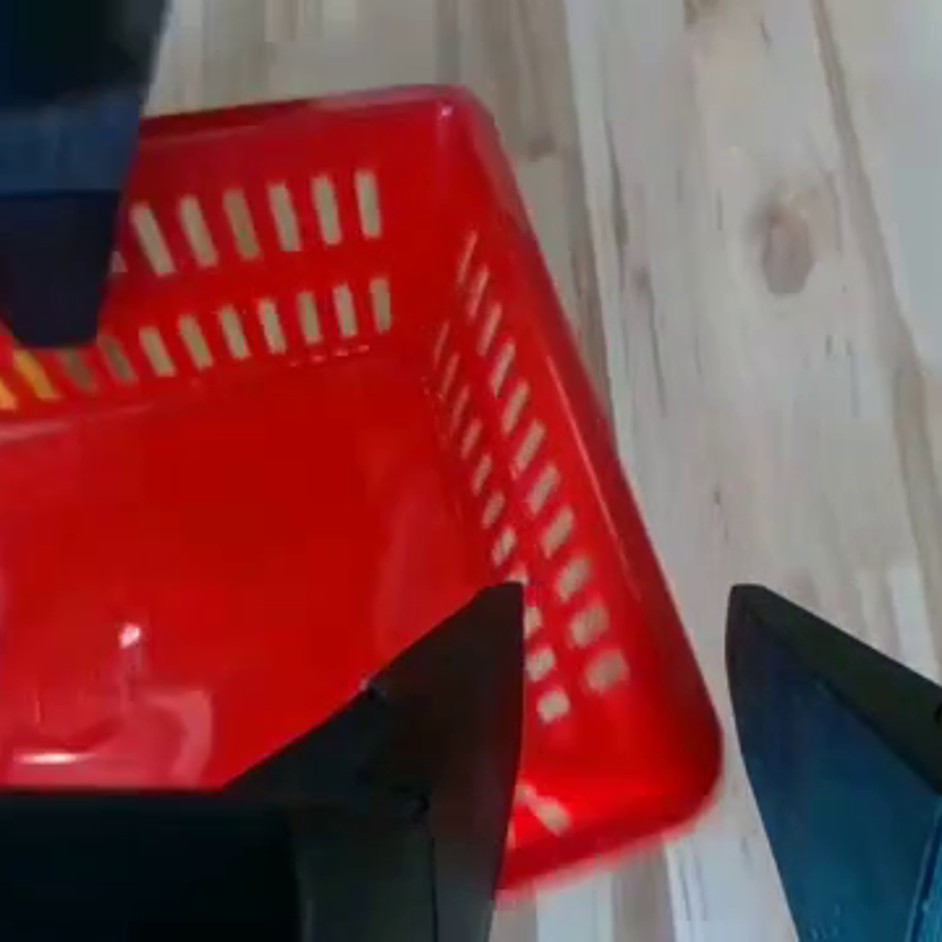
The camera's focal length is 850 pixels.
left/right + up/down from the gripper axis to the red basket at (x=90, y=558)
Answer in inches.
The gripper should go 5.5 in to the left and 1.7 in down.
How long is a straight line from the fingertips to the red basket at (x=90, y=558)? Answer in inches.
Around 7.3 in, I'd say.
